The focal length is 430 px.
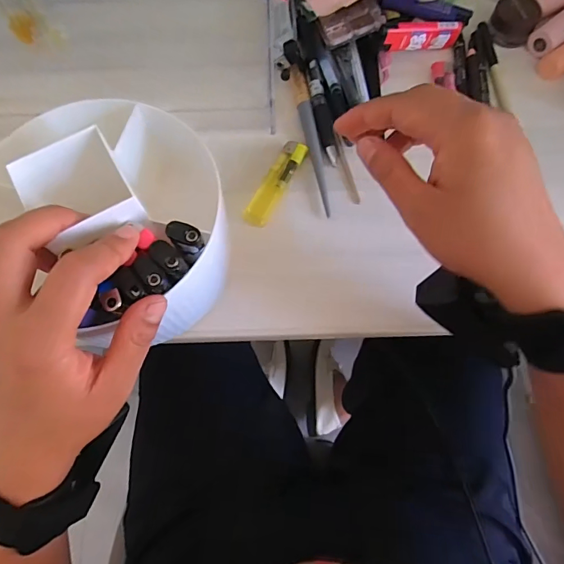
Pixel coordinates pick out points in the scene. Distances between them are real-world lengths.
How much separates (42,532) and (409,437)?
1.321 feet

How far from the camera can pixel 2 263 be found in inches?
7.45

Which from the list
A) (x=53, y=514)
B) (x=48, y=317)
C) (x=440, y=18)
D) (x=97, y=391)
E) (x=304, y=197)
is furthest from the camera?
(x=440, y=18)

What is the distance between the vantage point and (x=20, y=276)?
0.636ft

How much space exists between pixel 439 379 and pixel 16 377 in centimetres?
44.3

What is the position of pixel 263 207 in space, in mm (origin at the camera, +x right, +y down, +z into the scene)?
(-15, -58, 331)

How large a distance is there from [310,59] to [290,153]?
8.6 cm

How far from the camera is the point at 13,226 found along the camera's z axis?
0.194 meters

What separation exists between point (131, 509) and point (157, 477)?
0.175 ft

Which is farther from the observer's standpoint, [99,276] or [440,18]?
[440,18]

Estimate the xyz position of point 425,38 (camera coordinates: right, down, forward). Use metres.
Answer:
(0.122, -0.208, 0.363)

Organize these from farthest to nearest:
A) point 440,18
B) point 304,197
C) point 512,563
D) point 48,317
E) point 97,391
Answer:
point 512,563 > point 440,18 > point 304,197 > point 97,391 > point 48,317

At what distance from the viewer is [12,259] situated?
0.190 metres

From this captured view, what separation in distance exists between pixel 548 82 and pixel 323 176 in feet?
0.688

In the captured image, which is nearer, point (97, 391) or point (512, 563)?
point (97, 391)

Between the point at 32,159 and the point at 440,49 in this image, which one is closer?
the point at 32,159

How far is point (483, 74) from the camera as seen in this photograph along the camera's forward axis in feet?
1.205

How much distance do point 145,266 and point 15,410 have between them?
0.293 ft

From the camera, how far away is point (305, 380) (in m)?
1.005

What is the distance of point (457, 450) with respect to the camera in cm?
46.5

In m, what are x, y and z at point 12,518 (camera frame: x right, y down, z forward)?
(-0.142, 0.124, 0.223)

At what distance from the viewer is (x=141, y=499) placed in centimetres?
47.5

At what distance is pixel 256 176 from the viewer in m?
0.350
